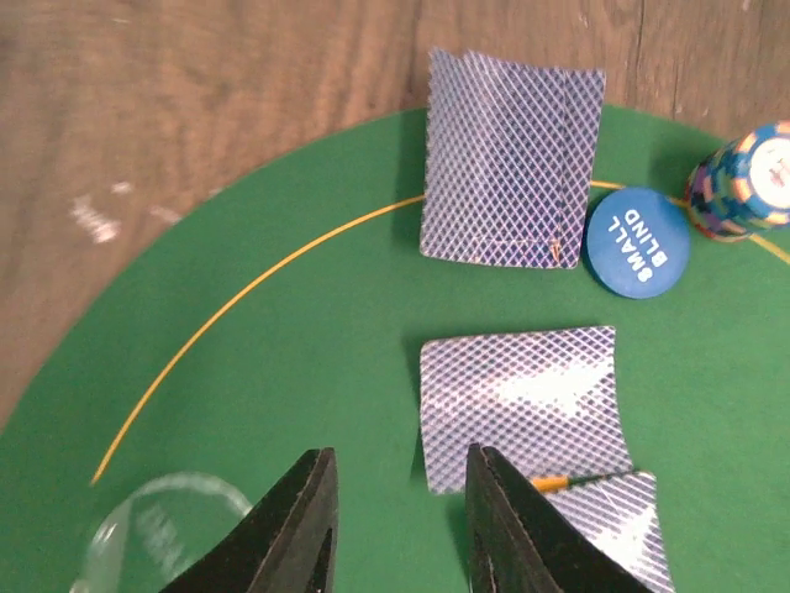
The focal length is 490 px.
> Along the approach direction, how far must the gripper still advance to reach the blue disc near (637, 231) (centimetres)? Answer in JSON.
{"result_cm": 13.1}
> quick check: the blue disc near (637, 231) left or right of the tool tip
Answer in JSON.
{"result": "right"}
